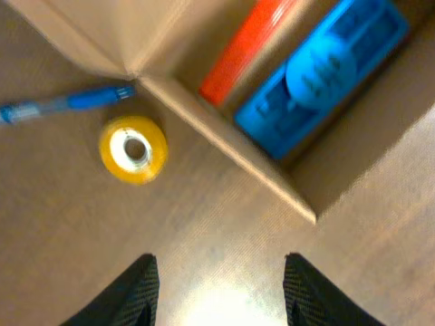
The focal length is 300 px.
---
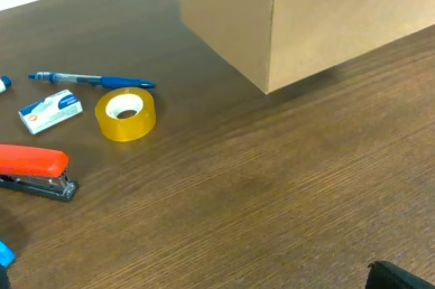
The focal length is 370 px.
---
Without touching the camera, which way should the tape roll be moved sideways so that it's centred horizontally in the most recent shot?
right
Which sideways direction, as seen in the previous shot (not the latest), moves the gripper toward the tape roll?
left
